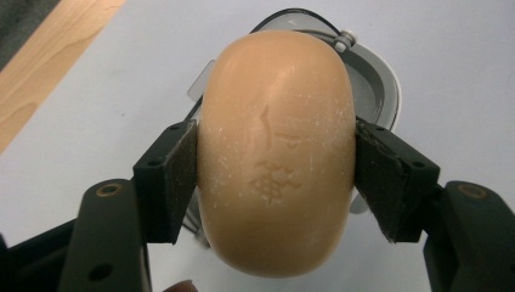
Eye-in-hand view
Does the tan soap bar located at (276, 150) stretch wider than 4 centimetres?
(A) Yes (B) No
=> (A)
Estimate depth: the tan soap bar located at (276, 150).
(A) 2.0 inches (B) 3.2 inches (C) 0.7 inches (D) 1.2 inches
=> (B)
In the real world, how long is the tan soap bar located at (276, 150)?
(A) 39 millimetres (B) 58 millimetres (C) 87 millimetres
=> (C)
